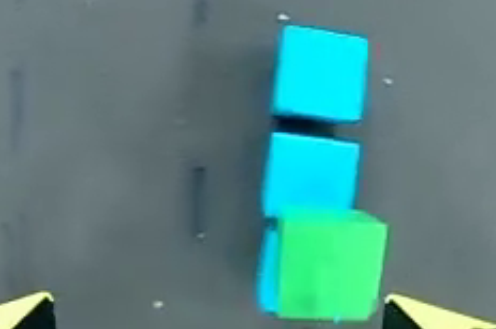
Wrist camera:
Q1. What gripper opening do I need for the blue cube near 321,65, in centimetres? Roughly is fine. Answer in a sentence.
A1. The width across the blue cube near 321,65 works out to 3 centimetres.

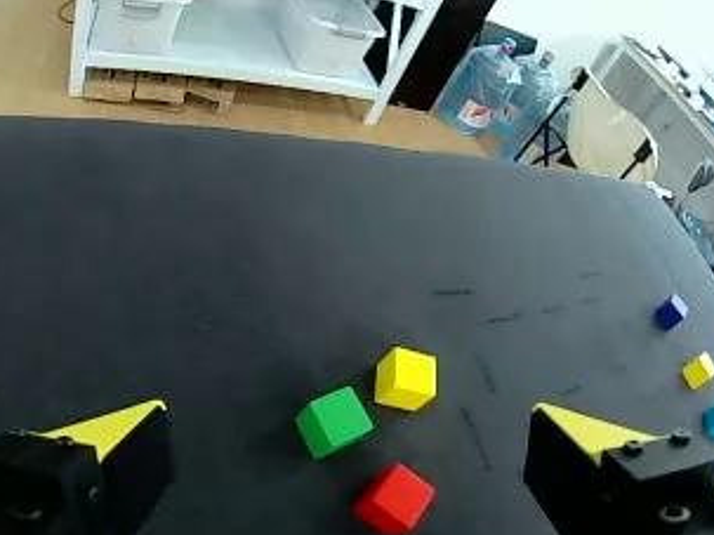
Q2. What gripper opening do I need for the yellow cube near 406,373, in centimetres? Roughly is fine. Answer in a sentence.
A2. The width across the yellow cube near 406,373 works out to 4 centimetres.

